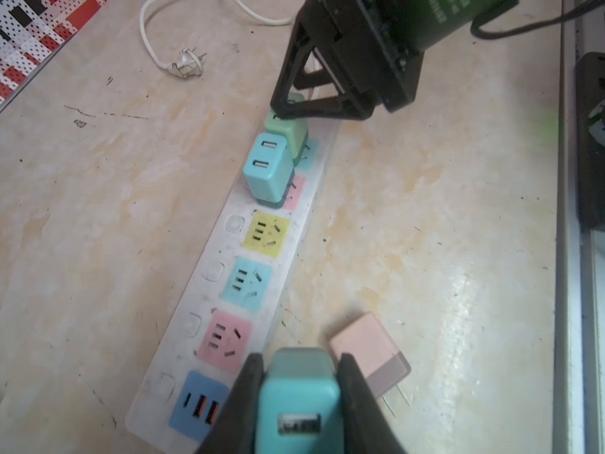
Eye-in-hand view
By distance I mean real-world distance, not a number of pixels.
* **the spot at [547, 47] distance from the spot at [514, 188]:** 0.197 m
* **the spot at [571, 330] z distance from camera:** 0.198 m
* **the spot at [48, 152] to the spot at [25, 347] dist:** 0.228 m
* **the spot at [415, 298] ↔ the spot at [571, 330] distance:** 0.113 m
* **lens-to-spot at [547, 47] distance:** 0.303 m
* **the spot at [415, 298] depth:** 0.217 m
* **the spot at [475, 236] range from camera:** 0.231 m
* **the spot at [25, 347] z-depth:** 0.235 m
